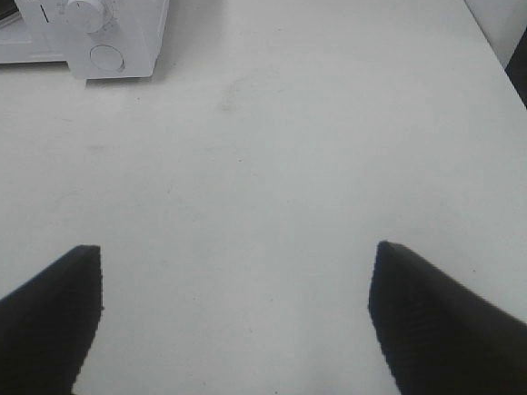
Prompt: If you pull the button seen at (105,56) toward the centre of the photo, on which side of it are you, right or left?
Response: right

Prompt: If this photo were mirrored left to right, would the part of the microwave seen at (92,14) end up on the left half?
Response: no

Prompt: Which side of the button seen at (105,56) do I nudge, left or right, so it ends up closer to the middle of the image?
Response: left

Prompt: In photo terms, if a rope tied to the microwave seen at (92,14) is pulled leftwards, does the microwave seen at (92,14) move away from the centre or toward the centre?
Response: away from the centre

